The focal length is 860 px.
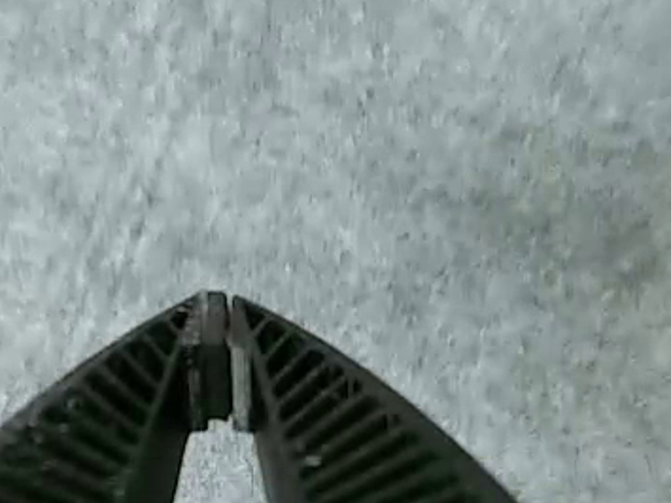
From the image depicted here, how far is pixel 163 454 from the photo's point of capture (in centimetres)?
10.8

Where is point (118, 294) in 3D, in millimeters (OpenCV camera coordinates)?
(-55, 11, 215)

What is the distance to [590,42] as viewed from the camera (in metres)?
0.213

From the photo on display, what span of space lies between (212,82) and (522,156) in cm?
7.9

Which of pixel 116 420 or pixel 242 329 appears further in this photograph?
pixel 242 329

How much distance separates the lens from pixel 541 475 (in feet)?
0.748

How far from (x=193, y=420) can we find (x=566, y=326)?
0.127m

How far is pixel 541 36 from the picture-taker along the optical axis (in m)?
0.212

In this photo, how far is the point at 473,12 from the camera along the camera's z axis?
21.0 centimetres

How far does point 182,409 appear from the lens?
11.8 centimetres

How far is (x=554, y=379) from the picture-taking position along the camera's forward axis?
0.737ft

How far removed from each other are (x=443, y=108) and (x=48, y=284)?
0.356 ft

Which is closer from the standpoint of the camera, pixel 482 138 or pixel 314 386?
pixel 314 386

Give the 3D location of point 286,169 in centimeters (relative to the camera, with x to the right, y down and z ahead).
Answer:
(-1.2, -2.0, 21.3)

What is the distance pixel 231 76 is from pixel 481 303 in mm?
84

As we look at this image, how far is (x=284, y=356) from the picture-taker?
0.389ft

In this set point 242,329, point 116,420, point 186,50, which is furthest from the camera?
point 186,50

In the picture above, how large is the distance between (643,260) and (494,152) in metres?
0.045

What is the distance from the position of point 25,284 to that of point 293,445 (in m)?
0.137

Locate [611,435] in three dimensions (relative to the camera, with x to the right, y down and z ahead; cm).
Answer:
(6.9, 4.6, 22.8)

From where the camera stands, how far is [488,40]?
0.211 metres

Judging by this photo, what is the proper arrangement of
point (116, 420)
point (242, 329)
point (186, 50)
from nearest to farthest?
point (116, 420), point (242, 329), point (186, 50)
